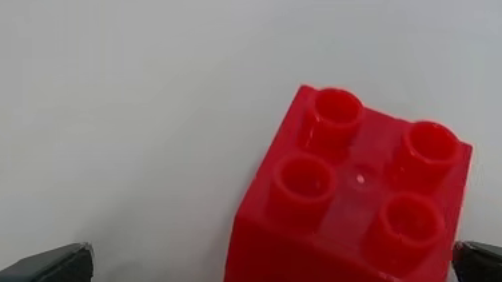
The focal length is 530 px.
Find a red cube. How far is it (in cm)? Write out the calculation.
Location: (349, 214)
Edge pixels: (249, 186), (447, 271)
Apparent size = sqrt((447 - 249)**2 + (271 - 186)**2) = 215 px
True size ~ 3.1 cm
Distance from the camera = focal length * true size / apparent size = 530 * 3.1 / 215 = 7.6 cm
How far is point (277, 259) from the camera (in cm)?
8.2
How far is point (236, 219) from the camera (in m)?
0.079
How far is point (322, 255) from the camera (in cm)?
7.7
